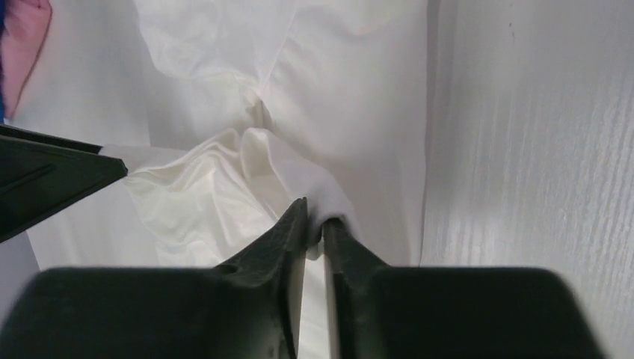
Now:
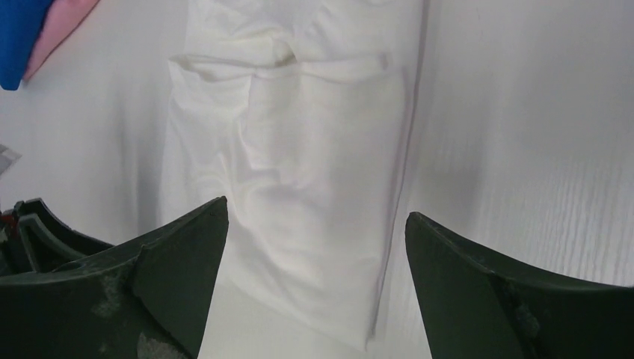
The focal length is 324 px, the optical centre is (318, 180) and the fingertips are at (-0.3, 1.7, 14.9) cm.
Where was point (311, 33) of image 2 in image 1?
[277, 77]
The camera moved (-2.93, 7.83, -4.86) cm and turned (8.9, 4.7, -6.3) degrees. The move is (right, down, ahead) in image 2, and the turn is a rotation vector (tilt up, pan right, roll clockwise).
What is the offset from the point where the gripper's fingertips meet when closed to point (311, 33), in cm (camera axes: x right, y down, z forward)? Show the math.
Match in image 1: (277, 77)
Lens distortion: small
Without the rotation = (277, 77) rotated by (-8.9, -4.7, 6.3) degrees = (260, 124)
Disparity in y = 124 - 33 = 91 px
Pixels from centre = 124 - 180 = -56 px
Depth = (focal length * move down - pixels from centre * move ahead) / disparity = (324 * 7.83 - (-56) * (-4.86)) / 91 = (2536.92 - 272.16) / 91 = 2264.76 / 91 = 24.9 cm
Right of the camera = (x - centre x) * depth / focal length = (311 - 318) * 24.9 / 324 = -0.5 cm
Down from the camera = (y - centre y) * depth / focal length = (33 - 180) * 24.9 / 324 = -11.3 cm
From the fingertips = (right, down, depth) - fingertips = (-0.5, -11.3, 24.9) - (-0.3, 1.7, 14.9) = (-0.2, -13.0, 10.0) cm
Between the fingers? no
